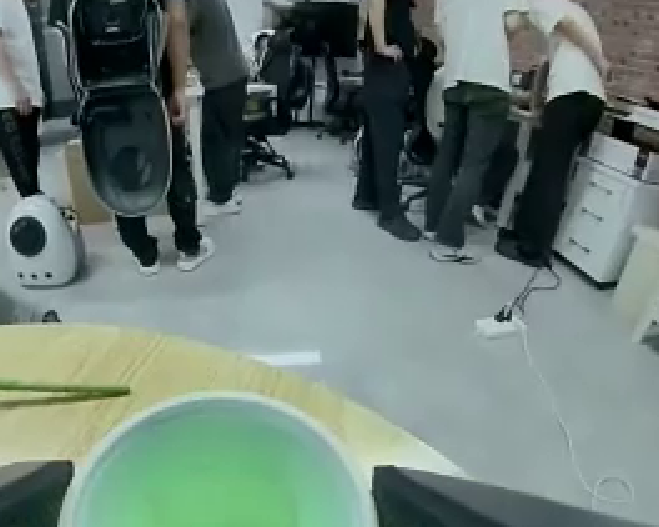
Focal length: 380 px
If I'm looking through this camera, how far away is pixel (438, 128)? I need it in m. Approximately 2.477 m.
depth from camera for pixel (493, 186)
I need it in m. It's about 2.613 m away.
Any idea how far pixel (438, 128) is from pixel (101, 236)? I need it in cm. approx 222.3 cm
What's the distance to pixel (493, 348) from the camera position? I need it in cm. I'd estimate 150.3 cm.
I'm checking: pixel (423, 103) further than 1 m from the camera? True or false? True
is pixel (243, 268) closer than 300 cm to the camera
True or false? True
